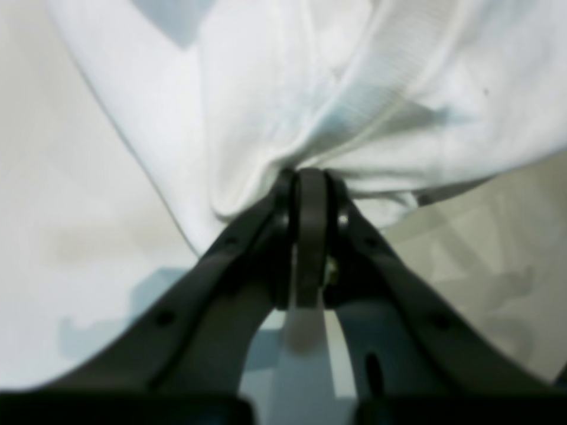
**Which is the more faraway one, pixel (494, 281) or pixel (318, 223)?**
pixel (494, 281)

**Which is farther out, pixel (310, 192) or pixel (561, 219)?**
pixel (561, 219)

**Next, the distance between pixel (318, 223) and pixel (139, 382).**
approximately 5.8 cm

